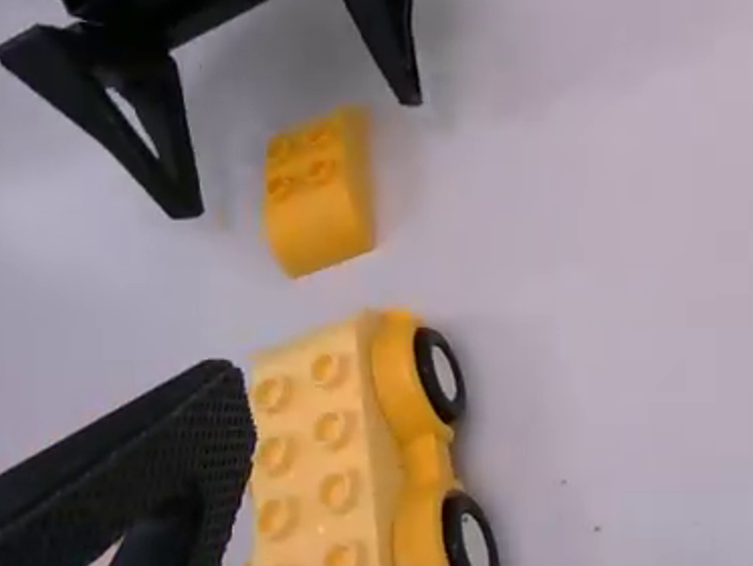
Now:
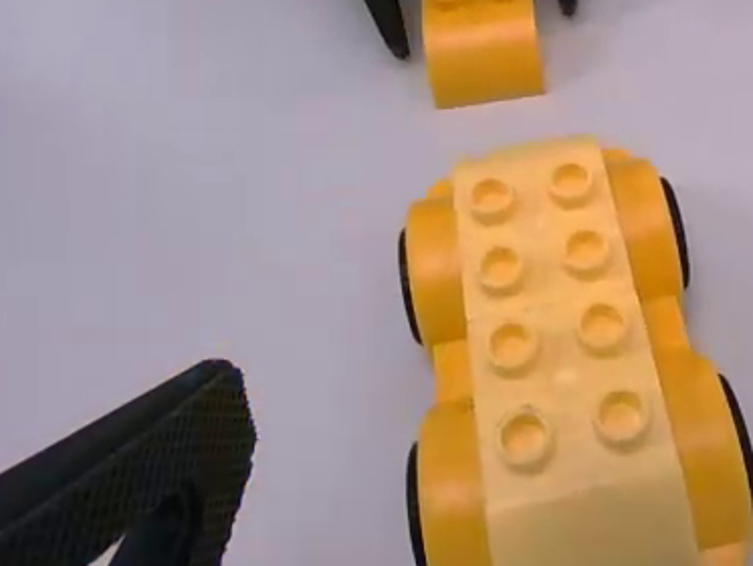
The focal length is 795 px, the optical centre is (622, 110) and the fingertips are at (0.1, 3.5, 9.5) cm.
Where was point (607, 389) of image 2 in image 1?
[334, 542]
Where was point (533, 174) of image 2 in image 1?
[303, 366]
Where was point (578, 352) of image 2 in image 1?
[319, 514]
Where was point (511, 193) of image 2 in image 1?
[283, 387]
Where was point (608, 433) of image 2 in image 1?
out of view
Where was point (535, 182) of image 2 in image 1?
[303, 373]
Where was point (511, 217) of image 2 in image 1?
[285, 406]
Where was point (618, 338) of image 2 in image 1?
[346, 498]
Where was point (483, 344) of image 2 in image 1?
[259, 517]
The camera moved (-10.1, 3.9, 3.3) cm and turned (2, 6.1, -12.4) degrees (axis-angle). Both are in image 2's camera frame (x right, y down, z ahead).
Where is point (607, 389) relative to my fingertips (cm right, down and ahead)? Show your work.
Same point in image 1: (334, 542)
Lens distortion: small
Corrected for the turn = (334, 542) rotated by (-2, -6.1, 12.4) degrees = (130, 515)
Shift in x = 130 - 607 = -477 px
Pixels from centre = 130 - 622 = -492 px
Depth = (focal length × move right - pixels from centre × move ahead) / shift = (795 × (-10.1) - (-492) × 3.3) / (-477) = (-8029.5 - (-1623.6)) / (-477) = -6405.9 / (-477) = 13.4 cm
Right of the camera = (x - centre x) × depth / focal length = (607 - 622) × 13.4 / 795 = -0.3 cm
Down from the camera = (y - centre y) × depth / focal length = (389 - 110) × 13.4 / 795 = 4.7 cm
Offset = (right, down, depth) - fingertips = (-0.3, 4.7, 13.4) - (0.1, 3.5, 9.5) = (-0.4, 1.2, 3.9) cm
Would the fingertips close on that exact spot? no
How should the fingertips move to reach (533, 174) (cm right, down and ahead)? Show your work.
Same point in image 1: (303, 366)
Lens distortion: small
Corrected for the turn = (303, 366) rotated by (-2, -6.1, 12.4) degrees = (141, 322)
Shift in x = 141 - 533 = -392 px
Pixels from centre = 141 - 622 = -481 px
Depth = (focal length × move right - pixels from centre × move ahead) / shift = (795 × (-10.1) - (-481) × 3.3) / (-392) = (-8029.5 - (-1587.3)) / (-392) = -6442.2 / (-392) = 16.4 cm
Right of the camera = (x - centre x) × depth / focal length = (533 - 622) × 16.4 / 795 = -1.8 cm
Down from the camera = (y - centre y) × depth / focal length = (174 - 110) × 16.4 / 795 = 1.3 cm
Offset = (right, down, depth) - fingertips = (-1.8, 1.3, 16.4) - (0.1, 3.5, 9.5) = (-1.9, -2.2, 6.9) cm
Would the fingertips close on that exact spot? no
